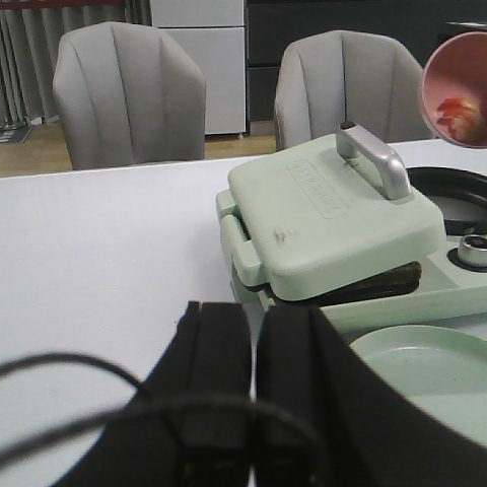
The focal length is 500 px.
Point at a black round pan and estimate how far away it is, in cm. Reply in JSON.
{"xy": [470, 198], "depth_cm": 64.7}
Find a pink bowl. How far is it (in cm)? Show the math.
Location: (464, 68)
Endpoints: (476, 32), (476, 147)
Size in pixels = 147 - 32 = 115 px
Real size ~ 11.9 cm
Distance = focal length * real size / size in pixels = 500 * 11.9 / 115 = 51.7 cm
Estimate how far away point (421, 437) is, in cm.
6.4
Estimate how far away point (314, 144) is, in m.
0.614
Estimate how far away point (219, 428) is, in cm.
6.9
